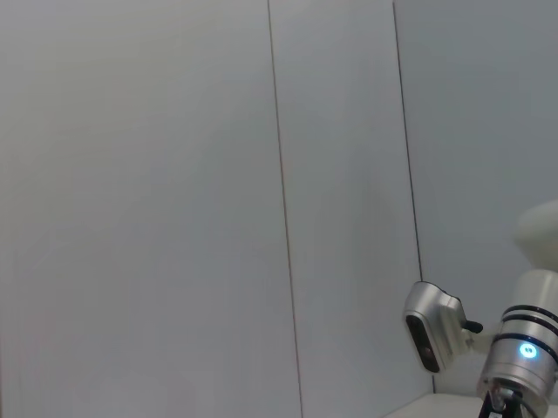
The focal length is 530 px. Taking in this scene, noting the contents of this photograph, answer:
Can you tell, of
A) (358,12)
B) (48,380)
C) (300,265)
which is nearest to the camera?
(48,380)

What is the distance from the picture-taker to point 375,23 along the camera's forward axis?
0.96m

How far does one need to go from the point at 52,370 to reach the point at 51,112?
23.9cm

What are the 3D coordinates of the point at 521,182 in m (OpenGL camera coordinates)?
(0.414, 0.048, -0.893)

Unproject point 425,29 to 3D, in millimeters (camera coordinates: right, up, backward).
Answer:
(282, 338, -990)

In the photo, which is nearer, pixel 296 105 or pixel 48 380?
pixel 48 380

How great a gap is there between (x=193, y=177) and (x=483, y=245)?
1.840ft

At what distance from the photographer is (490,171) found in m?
0.92

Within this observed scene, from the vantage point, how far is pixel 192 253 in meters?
0.61

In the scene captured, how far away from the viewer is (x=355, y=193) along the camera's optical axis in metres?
0.86

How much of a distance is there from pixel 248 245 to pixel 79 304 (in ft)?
0.75

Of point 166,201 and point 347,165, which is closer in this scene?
point 166,201

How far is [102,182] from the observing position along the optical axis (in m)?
0.54

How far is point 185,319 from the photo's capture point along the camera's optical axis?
1.950ft

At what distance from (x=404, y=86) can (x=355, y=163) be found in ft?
0.80

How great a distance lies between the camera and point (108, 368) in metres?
0.52

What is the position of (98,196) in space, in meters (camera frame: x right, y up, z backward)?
(-0.175, 0.015, -0.533)

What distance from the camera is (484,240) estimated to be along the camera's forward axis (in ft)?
3.05

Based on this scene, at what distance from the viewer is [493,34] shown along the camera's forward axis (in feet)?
3.02

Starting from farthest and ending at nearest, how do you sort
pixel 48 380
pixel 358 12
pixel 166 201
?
1. pixel 358 12
2. pixel 166 201
3. pixel 48 380

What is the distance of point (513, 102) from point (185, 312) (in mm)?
657

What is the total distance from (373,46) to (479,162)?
0.907 feet
